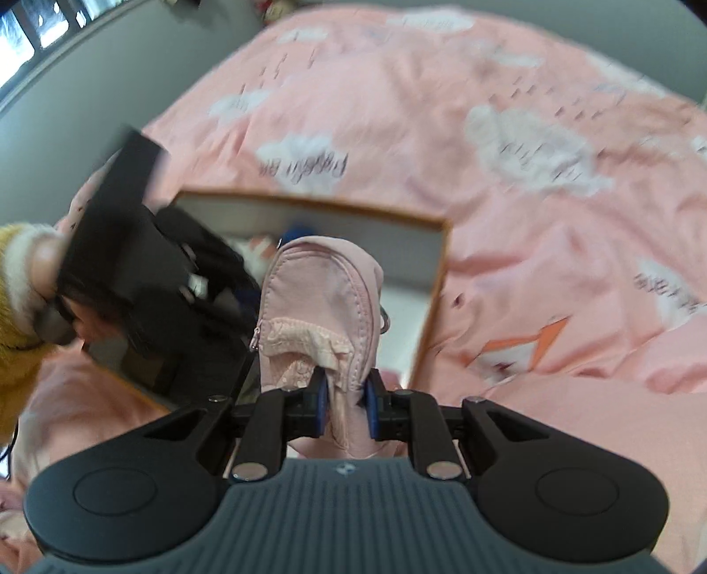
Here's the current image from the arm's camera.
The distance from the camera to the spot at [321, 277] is 5 inches.
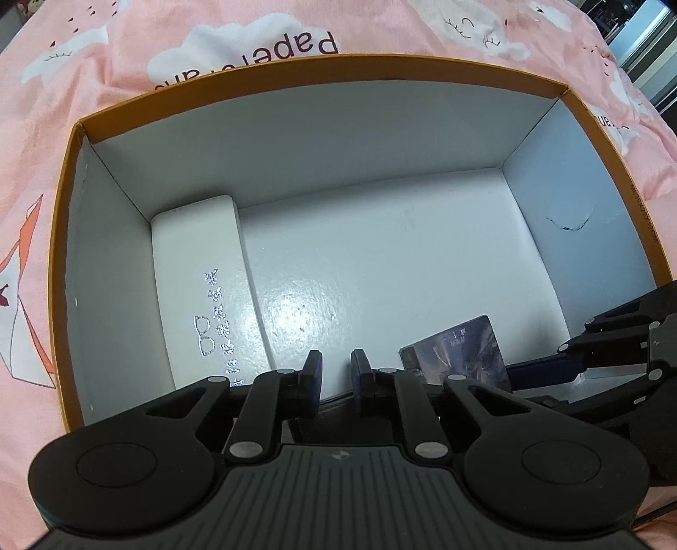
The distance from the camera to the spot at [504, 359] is 8 inches.
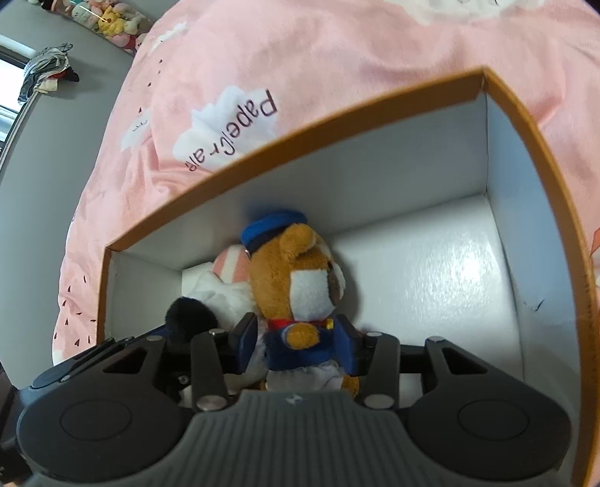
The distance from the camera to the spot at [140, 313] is 9 inches.
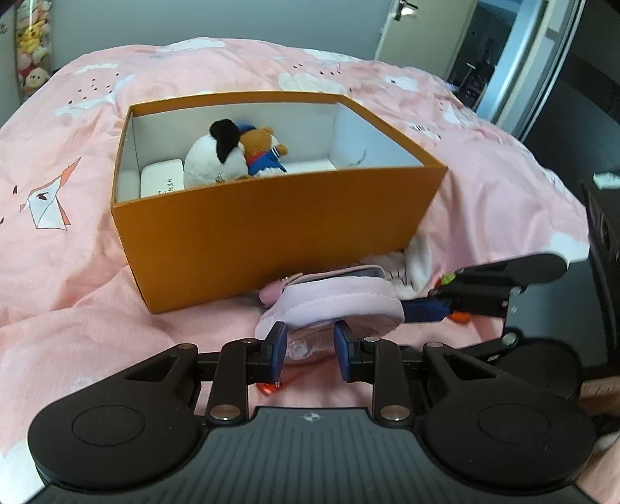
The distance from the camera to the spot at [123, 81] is 16 inches.
